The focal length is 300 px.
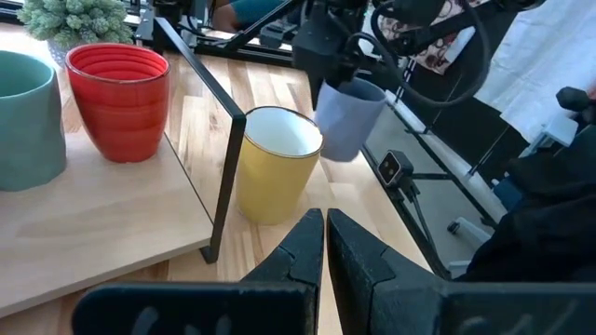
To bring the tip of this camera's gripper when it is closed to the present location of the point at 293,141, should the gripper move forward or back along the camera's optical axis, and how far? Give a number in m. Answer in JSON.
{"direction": "forward", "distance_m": 0.217}

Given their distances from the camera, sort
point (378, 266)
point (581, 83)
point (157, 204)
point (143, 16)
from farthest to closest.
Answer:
point (581, 83), point (143, 16), point (157, 204), point (378, 266)

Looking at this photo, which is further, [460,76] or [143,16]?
[460,76]

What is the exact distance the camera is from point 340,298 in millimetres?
84

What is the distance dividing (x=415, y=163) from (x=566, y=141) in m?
1.143

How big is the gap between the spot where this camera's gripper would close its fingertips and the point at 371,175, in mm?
419

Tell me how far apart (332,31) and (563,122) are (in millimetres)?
1361

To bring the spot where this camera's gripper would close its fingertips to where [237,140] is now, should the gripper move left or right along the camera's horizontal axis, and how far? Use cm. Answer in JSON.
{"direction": "left", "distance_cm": 5.7}

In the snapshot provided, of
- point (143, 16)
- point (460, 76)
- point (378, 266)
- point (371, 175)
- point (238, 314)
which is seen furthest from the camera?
point (460, 76)

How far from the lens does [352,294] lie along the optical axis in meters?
0.073

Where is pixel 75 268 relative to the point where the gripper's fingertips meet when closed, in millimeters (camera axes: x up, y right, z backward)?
(-58, -187, -125)

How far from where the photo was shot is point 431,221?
173.3 cm

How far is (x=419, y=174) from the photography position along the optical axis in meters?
2.094

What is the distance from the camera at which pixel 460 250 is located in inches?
63.33

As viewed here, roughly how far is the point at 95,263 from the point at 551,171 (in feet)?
4.892

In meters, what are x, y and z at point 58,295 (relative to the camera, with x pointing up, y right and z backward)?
(-0.094, -0.182, -0.224)

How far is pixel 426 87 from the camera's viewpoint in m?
2.679

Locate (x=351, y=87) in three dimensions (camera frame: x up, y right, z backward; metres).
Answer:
(0.110, 0.068, -0.397)

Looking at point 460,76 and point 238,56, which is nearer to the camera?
point 238,56

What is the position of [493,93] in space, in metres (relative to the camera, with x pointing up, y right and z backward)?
(0.517, 1.301, -2.015)

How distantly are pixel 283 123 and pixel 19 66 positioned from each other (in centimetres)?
24.9

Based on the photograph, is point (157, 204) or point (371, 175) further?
point (371, 175)

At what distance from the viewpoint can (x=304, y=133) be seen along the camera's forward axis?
339 mm

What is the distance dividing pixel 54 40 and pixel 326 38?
0.445 meters

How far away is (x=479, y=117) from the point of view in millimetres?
2173

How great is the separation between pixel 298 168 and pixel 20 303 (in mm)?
240

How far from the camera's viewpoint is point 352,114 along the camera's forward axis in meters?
0.377
